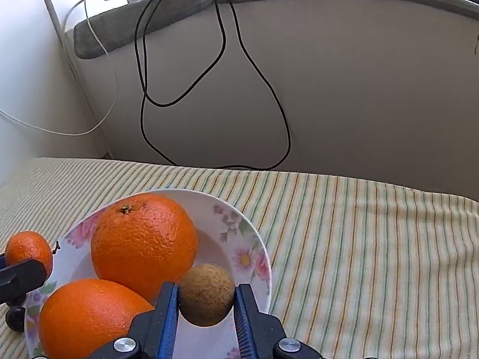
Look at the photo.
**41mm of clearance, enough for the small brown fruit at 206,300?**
yes

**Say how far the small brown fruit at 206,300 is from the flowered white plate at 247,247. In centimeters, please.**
About 7.6cm, straight-line.

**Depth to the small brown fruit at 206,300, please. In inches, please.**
Roughly 4.2in.

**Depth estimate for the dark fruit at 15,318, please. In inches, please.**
7.5in from the camera.

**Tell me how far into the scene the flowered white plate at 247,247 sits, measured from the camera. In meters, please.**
That's 0.176m.

